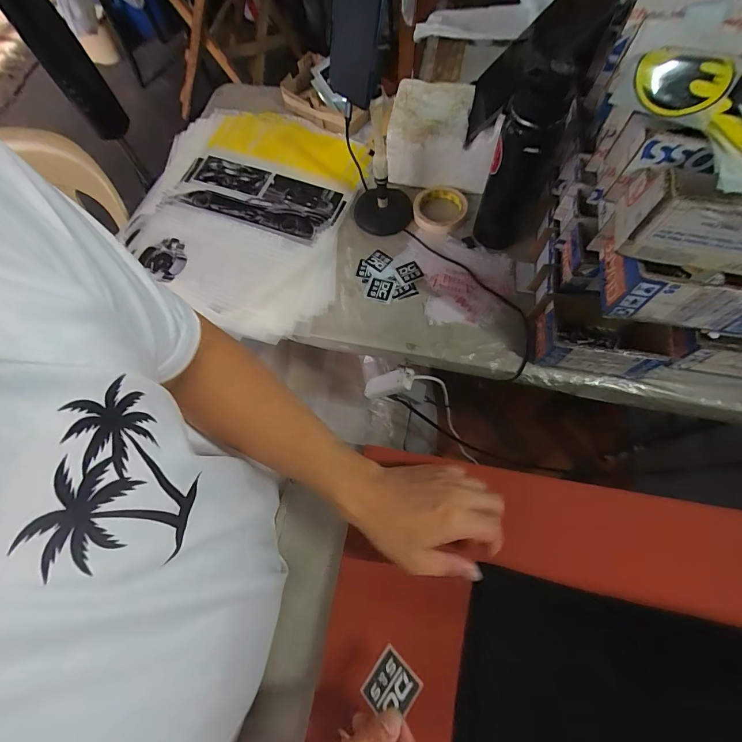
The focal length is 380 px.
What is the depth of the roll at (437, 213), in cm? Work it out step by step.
Edges: (412, 210), (467, 210)
True size ~ 10.0 cm
Apparent size = 467 - 412 = 55 px
Distance from the camera = focal length * true size / apparent size = 380 * 10.0 / 55 = 69.1 cm
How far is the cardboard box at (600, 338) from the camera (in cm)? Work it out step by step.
Edges: (534, 323), (670, 345)
True size ~ 20.2 cm
Apparent size = sqrt((670 - 534)**2 + (345 - 323)**2) = 138 px
Distance from the camera = focal length * true size / apparent size = 380 * 20.2 / 138 = 55.6 cm
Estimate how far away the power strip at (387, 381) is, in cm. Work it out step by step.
Edges: (364, 392), (415, 375)
True size ~ 10.3 cm
Apparent size = sqrt((415 - 364)**2 + (392 - 375)**2) = 54 px
Distance from the camera = focal length * true size / apparent size = 380 * 10.3 / 54 = 72.5 cm
